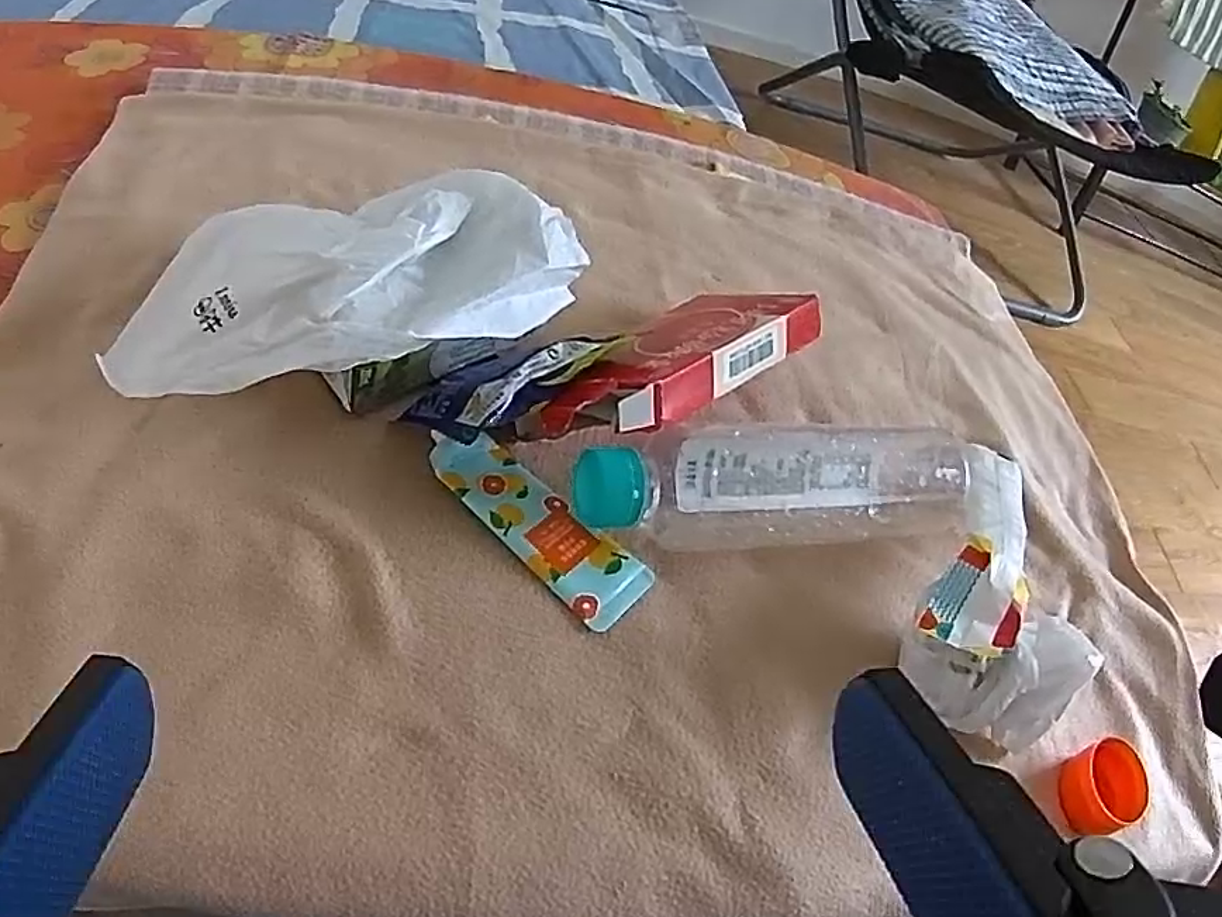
Prompt: On screen, is the orange cap at 1103,788 positioned down or up compared with the red carton at 694,358?
Response: Down.

Prompt: Relative to the red carton at 694,358, how far left/right, up/down and forward/back is the white plastic bag at 342,281, using the camera's directions? Roughly is fine.
Response: 138 millimeters left, 26 millimeters up and 30 millimeters back.

Prompt: To reach the red carton at 694,358, does the crumpled wrappers need to go left or right, judging by the image?
Response: Right.

